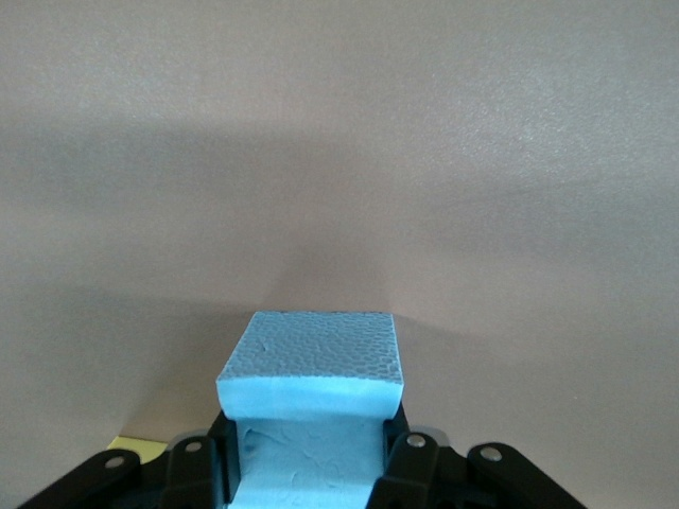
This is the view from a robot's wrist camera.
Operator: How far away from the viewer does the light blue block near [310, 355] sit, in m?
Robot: 0.138 m
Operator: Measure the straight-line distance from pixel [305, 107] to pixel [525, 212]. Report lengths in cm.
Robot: 9.8 cm
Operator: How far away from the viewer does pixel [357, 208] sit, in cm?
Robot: 16.8 cm
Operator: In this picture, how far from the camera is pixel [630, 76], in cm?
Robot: 15.2 cm
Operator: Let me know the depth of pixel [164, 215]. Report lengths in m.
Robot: 0.172 m
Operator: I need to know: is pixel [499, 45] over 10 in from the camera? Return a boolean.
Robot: false
